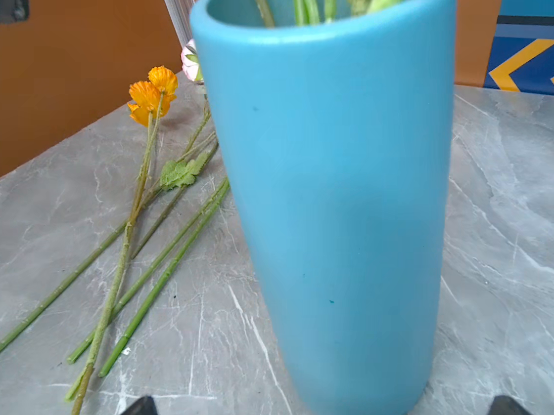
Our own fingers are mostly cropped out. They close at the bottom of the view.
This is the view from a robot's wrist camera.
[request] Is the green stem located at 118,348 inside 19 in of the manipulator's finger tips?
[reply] Yep
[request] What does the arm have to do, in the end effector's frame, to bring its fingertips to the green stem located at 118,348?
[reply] 6.4 in left; 4.7 in down; 5.4 in forward
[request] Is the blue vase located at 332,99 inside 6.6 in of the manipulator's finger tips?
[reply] Yep
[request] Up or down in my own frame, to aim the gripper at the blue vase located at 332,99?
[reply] Up
